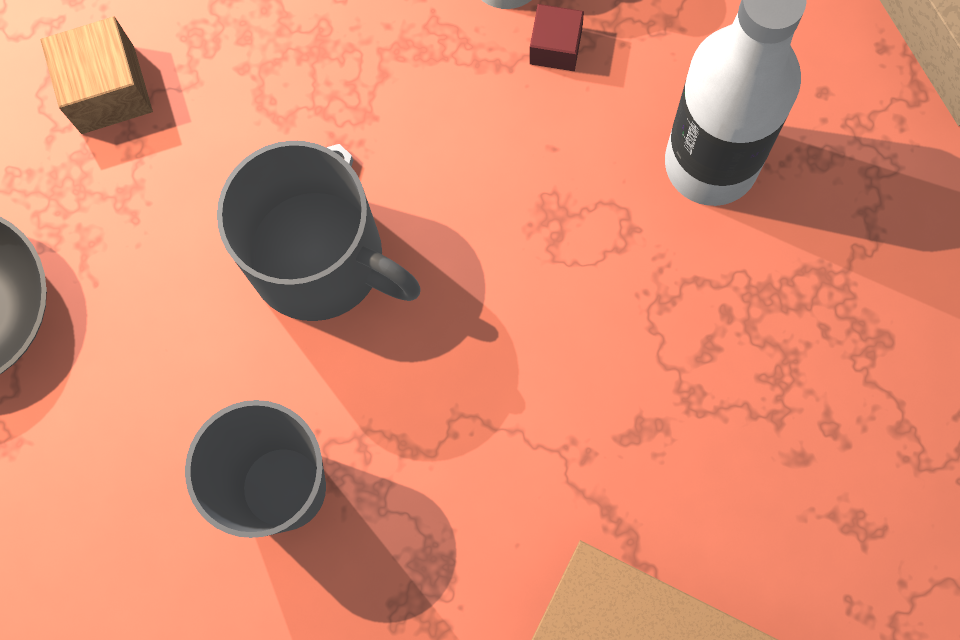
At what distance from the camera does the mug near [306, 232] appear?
902 millimeters

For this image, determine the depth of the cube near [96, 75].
882 millimeters

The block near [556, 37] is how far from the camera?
899 millimeters

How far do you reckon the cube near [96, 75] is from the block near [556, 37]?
285 millimeters

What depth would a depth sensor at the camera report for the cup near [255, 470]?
869 millimeters

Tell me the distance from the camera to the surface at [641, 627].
806 millimeters

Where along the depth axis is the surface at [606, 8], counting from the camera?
934 millimeters

